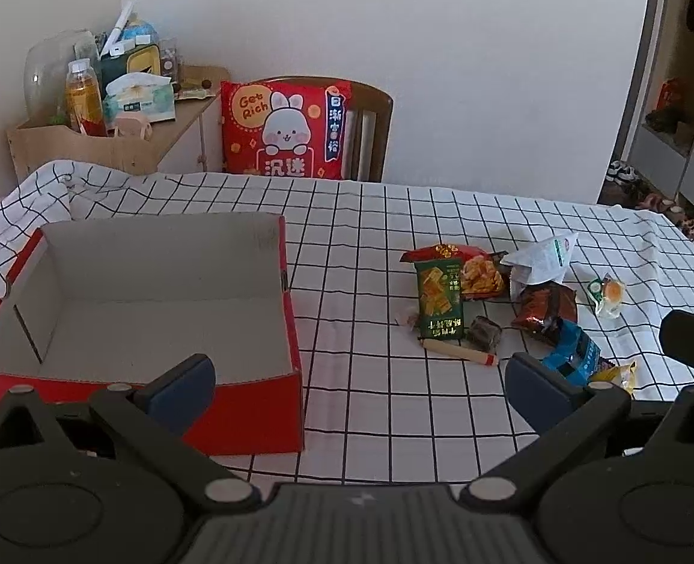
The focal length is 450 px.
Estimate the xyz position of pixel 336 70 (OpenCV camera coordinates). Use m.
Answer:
(-0.033, -0.595, 1.179)

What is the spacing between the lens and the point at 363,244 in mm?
600

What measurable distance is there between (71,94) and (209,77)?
54.1 cm

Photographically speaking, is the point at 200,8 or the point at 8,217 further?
the point at 200,8

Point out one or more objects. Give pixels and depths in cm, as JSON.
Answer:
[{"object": "green flat packet", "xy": [438, 298], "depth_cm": 45.8}, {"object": "blue packet", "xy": [575, 349], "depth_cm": 40.7}, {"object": "red-orange bag", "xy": [471, 270], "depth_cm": 48.1}, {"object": "black grid", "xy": [396, 420], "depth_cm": 38.8}, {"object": "thin stick-shaped sausage snack", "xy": [458, 352], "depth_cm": 44.5}, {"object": "white crumpled bag", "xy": [543, 259], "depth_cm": 48.2}]

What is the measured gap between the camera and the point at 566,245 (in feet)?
1.663

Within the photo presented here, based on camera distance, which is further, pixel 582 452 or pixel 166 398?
pixel 166 398

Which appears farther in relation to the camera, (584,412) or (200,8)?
(200,8)

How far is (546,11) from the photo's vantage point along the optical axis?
104.2cm

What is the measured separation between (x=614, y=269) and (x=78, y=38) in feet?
3.529

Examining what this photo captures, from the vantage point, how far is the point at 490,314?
500 millimetres

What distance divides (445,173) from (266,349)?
108.7cm

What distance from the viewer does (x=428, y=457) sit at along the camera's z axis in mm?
359

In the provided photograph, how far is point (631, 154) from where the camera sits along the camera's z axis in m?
2.648

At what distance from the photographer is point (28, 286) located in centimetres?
37.0

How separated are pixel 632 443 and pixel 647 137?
10.620 ft

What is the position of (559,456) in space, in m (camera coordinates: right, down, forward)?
(0.036, 0.031, 0.067)

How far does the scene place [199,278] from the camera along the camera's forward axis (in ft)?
1.559
